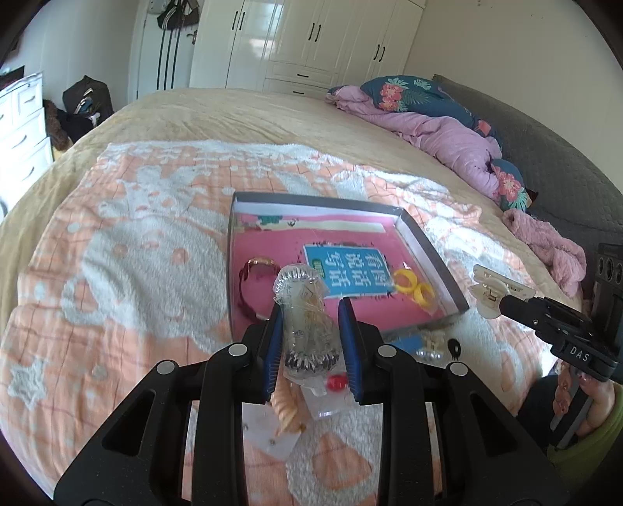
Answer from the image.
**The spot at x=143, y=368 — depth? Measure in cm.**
That's 15.4 cm.

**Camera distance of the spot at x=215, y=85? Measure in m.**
1.905 m.

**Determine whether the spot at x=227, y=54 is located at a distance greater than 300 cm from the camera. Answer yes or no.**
No

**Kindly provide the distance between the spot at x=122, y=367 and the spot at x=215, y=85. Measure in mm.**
2634 mm or so.

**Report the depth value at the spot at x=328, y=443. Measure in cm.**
15.8 cm, roughly.

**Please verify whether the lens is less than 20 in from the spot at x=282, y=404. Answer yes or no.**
Yes

